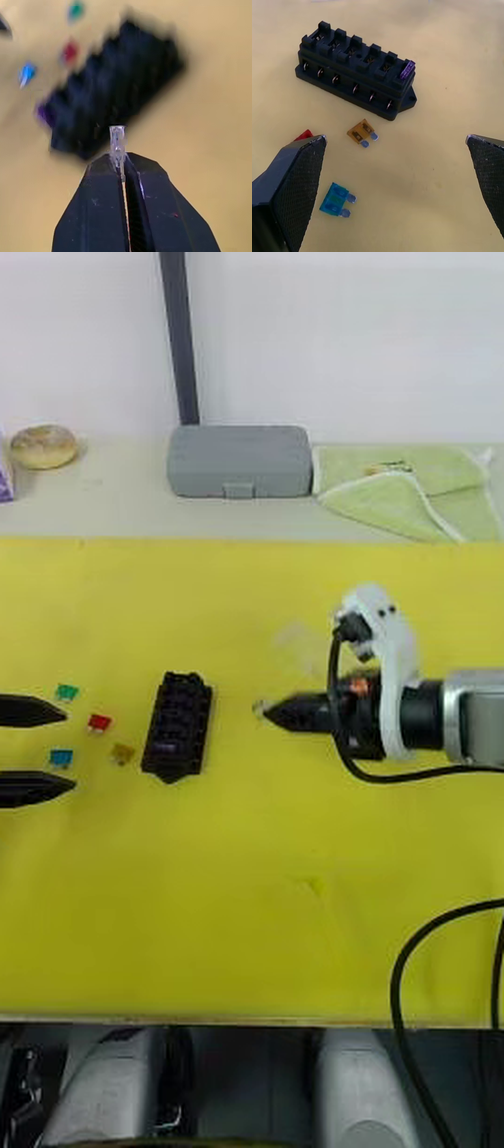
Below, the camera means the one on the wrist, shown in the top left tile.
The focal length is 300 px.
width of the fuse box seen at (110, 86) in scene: 5.1cm.
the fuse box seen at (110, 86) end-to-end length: 10.6cm.
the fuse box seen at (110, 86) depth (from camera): 19.5cm.
